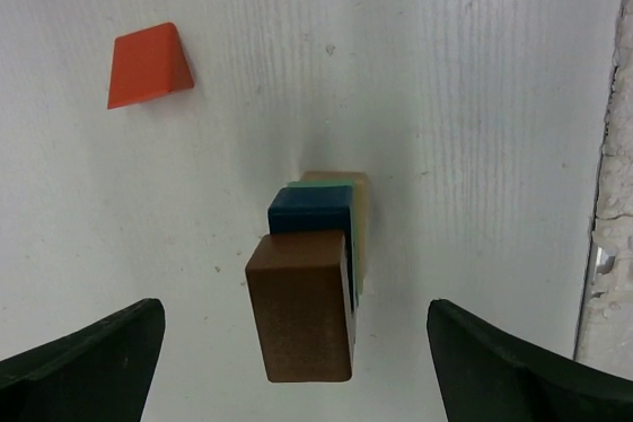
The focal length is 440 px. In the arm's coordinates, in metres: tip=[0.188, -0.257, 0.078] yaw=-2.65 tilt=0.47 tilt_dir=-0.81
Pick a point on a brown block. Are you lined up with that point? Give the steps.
Brown block: at (297, 274)
Going straight down, the gripper lands at: (290, 331)
Error right in the image: about 0.003 m
Error up in the image: about 0.023 m
Image right, in the arm's axes = (cos(yaw), sin(yaw)) = (cos(-2.65), sin(-2.65)) = (-0.882, -0.472)
Image up, in the arm's axes = (-sin(yaw), cos(yaw)) = (0.472, -0.882)
Move = error right * image right + error up * image up = 0.003 * (-0.882, -0.472) + 0.023 * (0.472, -0.882) = (0.008, -0.022) m
Goal = tip + move = (0.188, -0.257) + (0.008, -0.022) = (0.196, -0.279) m
Distance to move = sqrt(0.008^2 + (-0.022)^2) = 0.023 m
Lined up (within 0.02 m)? 0.023 >= 0.02, so no
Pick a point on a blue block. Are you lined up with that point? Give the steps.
Blue block: at (299, 209)
Going straight down, the gripper lands at: (290, 331)
Error right in the image: about 0.000 m
Error up in the image: about 0.035 m
Image right, in the arm's axes = (cos(yaw), sin(yaw)) = (cos(-2.65), sin(-2.65)) = (-0.882, -0.472)
Image up, in the arm's axes = (-sin(yaw), cos(yaw)) = (0.472, -0.882)
Move = error right * image right + error up * image up = 0.000 * (-0.882, -0.472) + 0.035 * (0.472, -0.882) = (0.017, -0.031) m
Goal = tip + move = (0.188, -0.257) + (0.017, -0.031) = (0.205, -0.288) m
Distance to move = sqrt(0.017^2 + (-0.031)^2) = 0.035 m
Lined up (within 0.02 m)? 0.035 >= 0.02, so no
